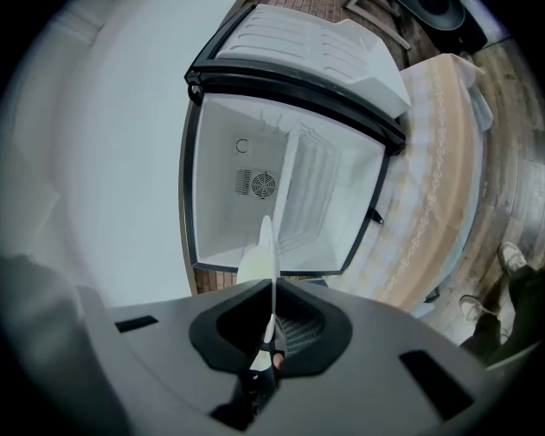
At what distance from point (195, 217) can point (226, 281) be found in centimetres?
79.7

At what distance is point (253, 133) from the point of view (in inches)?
14.58

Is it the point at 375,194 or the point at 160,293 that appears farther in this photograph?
the point at 160,293

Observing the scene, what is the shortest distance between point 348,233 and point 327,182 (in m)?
0.212

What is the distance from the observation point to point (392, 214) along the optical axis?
26.4 centimetres

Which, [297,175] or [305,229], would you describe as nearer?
[297,175]

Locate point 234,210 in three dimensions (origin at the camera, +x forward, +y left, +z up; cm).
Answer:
(47.6, 14.0, 2.7)

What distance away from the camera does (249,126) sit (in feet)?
1.045

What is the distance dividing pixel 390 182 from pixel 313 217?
11.81 inches

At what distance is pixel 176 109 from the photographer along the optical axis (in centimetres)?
37.3

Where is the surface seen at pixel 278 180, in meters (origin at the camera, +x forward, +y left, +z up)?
(0.446, -0.023, 0.132)

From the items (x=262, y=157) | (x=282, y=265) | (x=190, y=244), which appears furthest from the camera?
(x=262, y=157)

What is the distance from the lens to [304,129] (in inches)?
10.60

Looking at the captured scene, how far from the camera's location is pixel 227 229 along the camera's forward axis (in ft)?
1.511

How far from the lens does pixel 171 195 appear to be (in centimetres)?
49.9

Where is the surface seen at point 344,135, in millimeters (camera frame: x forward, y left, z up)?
(252, -169, 192)

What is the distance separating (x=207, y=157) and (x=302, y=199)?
35.2 centimetres

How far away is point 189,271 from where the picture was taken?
0.721m

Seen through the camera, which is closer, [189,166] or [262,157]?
[189,166]

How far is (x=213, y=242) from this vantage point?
1.195ft

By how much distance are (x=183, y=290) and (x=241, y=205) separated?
74.3 cm

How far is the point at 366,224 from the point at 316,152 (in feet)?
0.961

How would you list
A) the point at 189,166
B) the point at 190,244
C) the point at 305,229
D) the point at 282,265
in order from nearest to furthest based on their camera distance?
the point at 189,166 < the point at 190,244 < the point at 282,265 < the point at 305,229
